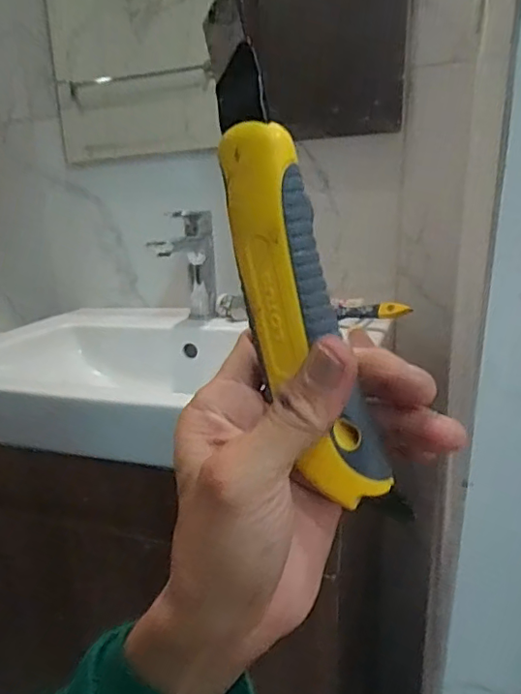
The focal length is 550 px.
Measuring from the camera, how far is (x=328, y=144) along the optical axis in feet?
2.61

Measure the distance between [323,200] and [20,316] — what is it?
69.6 cm

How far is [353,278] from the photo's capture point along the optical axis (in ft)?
2.78

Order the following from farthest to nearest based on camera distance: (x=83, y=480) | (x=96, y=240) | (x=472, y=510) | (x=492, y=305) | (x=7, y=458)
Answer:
(x=96, y=240) > (x=83, y=480) > (x=7, y=458) > (x=472, y=510) > (x=492, y=305)

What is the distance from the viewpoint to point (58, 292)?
1.11 metres

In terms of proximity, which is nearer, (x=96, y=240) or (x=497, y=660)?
(x=497, y=660)

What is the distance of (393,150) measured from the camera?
81.4 cm

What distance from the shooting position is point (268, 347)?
212 mm

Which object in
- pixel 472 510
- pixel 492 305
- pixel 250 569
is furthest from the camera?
pixel 472 510

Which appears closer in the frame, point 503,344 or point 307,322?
point 307,322

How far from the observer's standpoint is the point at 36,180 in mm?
1033

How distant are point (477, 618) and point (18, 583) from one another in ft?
2.49

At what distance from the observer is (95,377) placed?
2.676 feet

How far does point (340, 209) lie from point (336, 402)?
0.68 metres

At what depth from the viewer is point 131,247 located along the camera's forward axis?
97.8 centimetres

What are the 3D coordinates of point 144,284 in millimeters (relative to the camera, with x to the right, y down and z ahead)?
(-207, -110, 987)

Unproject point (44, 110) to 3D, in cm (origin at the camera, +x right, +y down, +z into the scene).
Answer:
(-36.7, -39.6, 95.2)

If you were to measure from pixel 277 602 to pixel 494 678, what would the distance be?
0.20m

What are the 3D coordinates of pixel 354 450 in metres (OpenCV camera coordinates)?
(0.034, 0.038, 0.202)

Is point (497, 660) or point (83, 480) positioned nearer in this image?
point (497, 660)

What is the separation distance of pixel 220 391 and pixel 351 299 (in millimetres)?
621

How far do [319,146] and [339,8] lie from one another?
1.41 metres

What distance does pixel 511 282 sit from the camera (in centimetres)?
26.9
